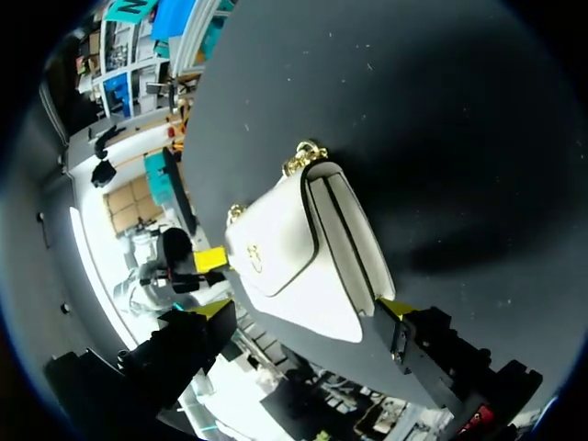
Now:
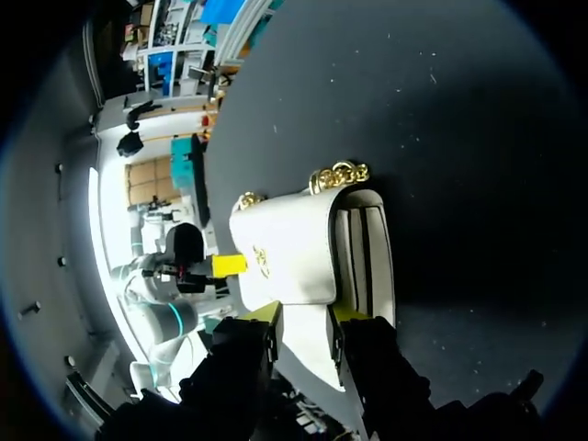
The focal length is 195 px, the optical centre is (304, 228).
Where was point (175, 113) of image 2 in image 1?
[141, 132]
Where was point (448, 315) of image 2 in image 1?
[423, 253]
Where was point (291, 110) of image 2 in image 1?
[256, 110]
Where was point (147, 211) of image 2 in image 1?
[135, 234]
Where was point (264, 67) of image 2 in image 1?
[223, 74]
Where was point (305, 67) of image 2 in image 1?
[262, 70]
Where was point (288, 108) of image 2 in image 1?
[253, 109]
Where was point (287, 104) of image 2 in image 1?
[251, 105]
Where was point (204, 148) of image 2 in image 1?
[178, 159]
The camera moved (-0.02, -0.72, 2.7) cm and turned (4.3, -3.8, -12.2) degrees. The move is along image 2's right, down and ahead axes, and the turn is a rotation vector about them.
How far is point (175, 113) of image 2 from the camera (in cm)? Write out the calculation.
Same point in image 1: (141, 132)
Lens distortion: too large to triangulate
Estimated depth ≈ 223.1 cm
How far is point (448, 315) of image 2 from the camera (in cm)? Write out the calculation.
Same point in image 1: (423, 253)
Lens distortion: too large to triangulate
Estimated depth ≈ 8.1 cm
